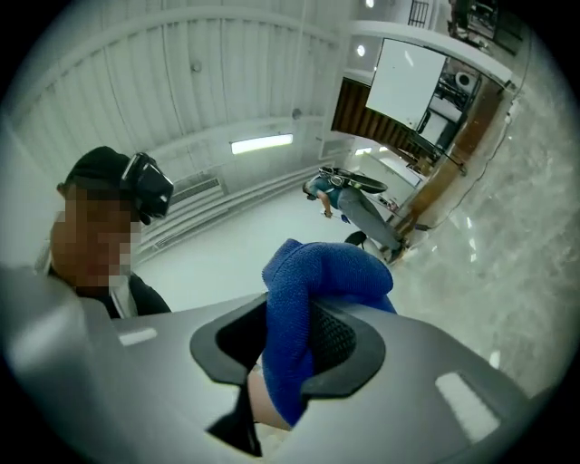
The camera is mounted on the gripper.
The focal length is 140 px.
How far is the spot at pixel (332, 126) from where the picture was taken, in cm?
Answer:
About 279.4 centimetres
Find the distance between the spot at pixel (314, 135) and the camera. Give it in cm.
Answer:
About 297.6 centimetres
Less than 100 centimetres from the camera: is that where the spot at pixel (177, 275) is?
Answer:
No
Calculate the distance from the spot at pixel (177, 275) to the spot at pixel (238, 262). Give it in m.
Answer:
About 1.187 metres
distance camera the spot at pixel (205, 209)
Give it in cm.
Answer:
About 232.9 centimetres
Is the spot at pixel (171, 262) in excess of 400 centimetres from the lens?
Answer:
No
